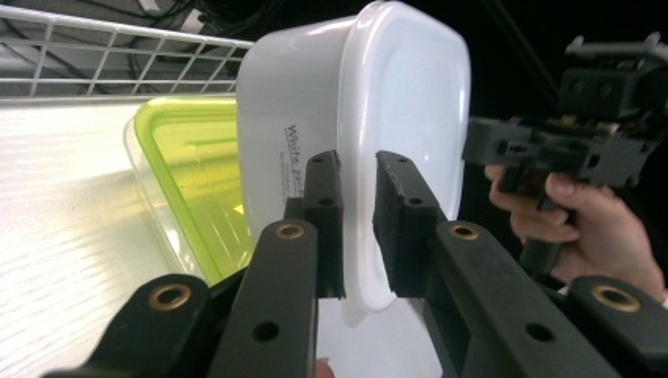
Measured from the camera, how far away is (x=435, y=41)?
17.0 cm

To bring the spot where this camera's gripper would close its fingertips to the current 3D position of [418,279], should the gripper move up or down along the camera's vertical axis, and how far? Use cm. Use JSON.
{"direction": "down", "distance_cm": 2.8}

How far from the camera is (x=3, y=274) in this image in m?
0.135

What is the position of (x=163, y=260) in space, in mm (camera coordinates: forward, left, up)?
(179, 90, -38)

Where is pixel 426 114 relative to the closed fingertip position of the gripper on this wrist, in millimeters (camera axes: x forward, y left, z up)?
(76, -45, 36)

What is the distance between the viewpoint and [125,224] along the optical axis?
6.90 inches

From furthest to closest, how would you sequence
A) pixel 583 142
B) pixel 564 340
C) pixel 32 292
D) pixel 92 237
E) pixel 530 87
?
1. pixel 530 87
2. pixel 583 142
3. pixel 92 237
4. pixel 32 292
5. pixel 564 340

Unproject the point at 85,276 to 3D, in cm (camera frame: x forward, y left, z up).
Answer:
(15.2, 11.1, -3.9)

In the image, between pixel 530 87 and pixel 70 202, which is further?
pixel 530 87

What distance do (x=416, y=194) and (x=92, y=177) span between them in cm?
17.1

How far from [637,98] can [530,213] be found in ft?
0.326

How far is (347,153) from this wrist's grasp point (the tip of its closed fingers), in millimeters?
14

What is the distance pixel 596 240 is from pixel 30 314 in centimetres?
33.5

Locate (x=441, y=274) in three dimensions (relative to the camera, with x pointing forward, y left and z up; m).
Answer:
(0.070, -0.022, -0.018)

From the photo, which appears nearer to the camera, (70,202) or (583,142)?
(70,202)

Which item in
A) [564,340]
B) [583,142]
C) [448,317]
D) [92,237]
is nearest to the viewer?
[564,340]

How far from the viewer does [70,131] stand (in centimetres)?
17.9

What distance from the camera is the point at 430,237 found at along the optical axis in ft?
0.266

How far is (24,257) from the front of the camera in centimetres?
14.2

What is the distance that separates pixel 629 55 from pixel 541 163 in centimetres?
11.2

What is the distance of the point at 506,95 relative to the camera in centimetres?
107.8

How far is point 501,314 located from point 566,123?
9.43 inches

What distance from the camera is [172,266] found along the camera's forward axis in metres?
0.183

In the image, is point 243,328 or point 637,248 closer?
point 243,328

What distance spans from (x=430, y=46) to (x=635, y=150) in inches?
5.47

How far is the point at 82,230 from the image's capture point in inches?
6.32

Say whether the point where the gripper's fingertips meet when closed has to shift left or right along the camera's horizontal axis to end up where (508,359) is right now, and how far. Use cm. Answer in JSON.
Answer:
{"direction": "right", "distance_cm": 1.9}
